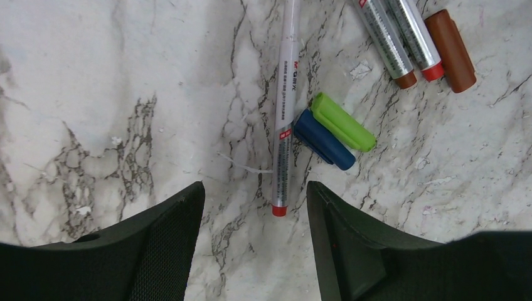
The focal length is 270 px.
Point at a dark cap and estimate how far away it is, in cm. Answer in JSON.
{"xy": [458, 67], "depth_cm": 13.8}
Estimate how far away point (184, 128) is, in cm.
15.9
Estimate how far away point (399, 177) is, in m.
0.167
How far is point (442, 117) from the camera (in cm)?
15.6
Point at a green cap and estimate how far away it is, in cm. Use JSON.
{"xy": [333, 117], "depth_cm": 14.5}
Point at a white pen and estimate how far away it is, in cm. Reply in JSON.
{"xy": [288, 52], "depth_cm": 13.9}
